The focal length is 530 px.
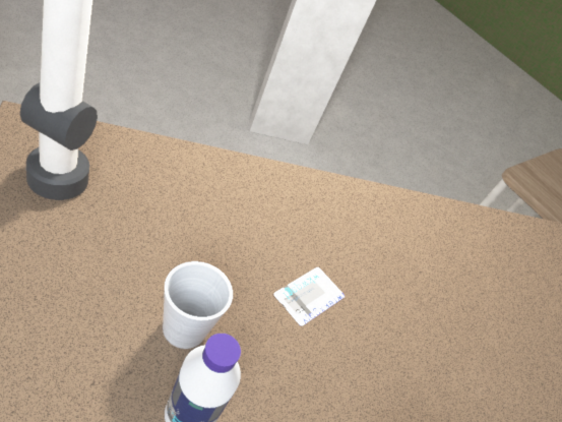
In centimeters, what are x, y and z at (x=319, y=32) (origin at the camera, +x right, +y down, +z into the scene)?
(13.4, -62.3, 185.8)

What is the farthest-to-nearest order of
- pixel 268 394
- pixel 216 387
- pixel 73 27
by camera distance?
pixel 268 394 → pixel 73 27 → pixel 216 387

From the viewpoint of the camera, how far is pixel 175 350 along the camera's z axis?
57.2 cm

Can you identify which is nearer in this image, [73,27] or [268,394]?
[73,27]

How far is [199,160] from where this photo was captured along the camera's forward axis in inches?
31.00

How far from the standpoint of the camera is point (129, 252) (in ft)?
2.092

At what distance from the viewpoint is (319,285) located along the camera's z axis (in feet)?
2.294

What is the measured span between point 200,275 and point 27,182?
0.859 feet

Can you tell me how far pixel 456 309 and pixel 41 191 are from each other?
0.577 meters

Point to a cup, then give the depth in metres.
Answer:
(194, 299), 0.594 metres

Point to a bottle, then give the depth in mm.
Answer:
(203,387), 442 mm

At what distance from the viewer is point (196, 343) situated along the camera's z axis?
573 millimetres

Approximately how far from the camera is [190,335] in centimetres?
54.6

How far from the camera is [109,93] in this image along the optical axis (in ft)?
6.720

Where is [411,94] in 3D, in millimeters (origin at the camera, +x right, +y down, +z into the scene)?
(685, -616, 2820)

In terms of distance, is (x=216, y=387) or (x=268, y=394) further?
(x=268, y=394)

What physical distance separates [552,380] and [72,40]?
72.5 centimetres

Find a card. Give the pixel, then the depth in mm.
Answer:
(309, 296), 681 mm

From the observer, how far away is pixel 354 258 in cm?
75.4

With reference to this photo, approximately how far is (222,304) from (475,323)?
0.386m
